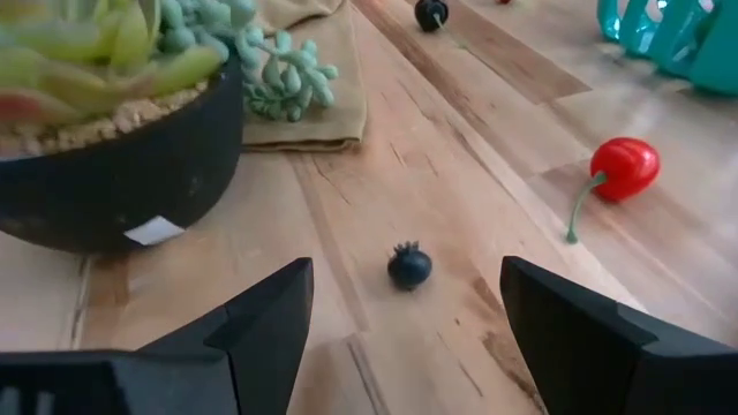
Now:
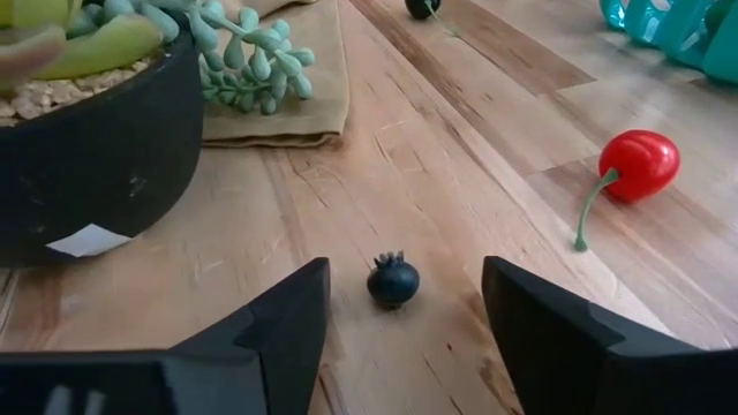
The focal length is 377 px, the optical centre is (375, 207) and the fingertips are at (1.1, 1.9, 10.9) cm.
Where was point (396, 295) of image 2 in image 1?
[412, 278]
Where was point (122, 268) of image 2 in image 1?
[176, 255]
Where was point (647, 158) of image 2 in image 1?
[631, 162]
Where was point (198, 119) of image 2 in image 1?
[240, 129]
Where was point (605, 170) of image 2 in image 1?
[595, 172]
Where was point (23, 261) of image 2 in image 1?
[103, 247]
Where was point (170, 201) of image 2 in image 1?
[214, 198]
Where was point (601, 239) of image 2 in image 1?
[591, 233]
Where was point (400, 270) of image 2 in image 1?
[416, 257]
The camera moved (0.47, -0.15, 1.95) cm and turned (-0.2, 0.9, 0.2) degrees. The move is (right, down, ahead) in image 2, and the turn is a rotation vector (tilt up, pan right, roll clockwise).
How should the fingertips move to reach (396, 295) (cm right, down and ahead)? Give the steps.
Match in image 1: (412, 278)
Lens distortion: small
With the camera's turn undone = (412, 278) rotated by (0.2, -0.9, -0.2) degrees = (406, 276)
Shift in y = 276 - 295 = -19 px
Pixels from centre = 276 - 207 = 69 px
Depth = (focal length * move down - pixels from centre * move ahead) / shift = (377 * (-0.15) - 69 * 1.95) / (-19) = (-56.55 - 134.55) / (-19) = -191.1 / (-19) = 10.1 cm
Right of the camera = (x - centre x) * depth / focal length = (396 - 375) * 10.1 / 377 = 0.6 cm
Down from the camera = (y - centre y) * depth / focal length = (295 - 207) * 10.1 / 377 = 2.4 cm
From the fingertips = (right, down, depth) - fingertips = (0.6, 2.4, 10.1) - (1.1, 1.9, 10.9) = (-0.5, 0.5, -0.8) cm
Between the fingers? yes
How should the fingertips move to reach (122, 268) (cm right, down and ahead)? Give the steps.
Match in image 1: (176, 255)
Lens distortion: small
With the camera's turn undone = (176, 255) rotated by (0.2, -0.9, -0.2) degrees = (169, 255)
Shift in x = 169 - 122 = 47 px
Pixels from centre = 169 - 375 = -206 px
Depth = (focal length * move right - pixels from centre * move ahead) / shift = (377 * 0.47 - (-206) * 1.95) / 47 = (177.19 - (-401.7)) / 47 = 578.89 / 47 = 12.3 cm
Right of the camera = (x - centre x) * depth / focal length = (122 - 375) * 12.3 / 377 = -8.3 cm
Down from the camera = (y - centre y) * depth / focal length = (268 - 207) * 12.3 / 377 = 2.0 cm
From the fingertips = (right, down, depth) - fingertips = (-8.3, 2.0, 12.3) - (1.1, 1.9, 10.9) = (-9.4, 0.1, 1.4) cm
Between the fingers? no
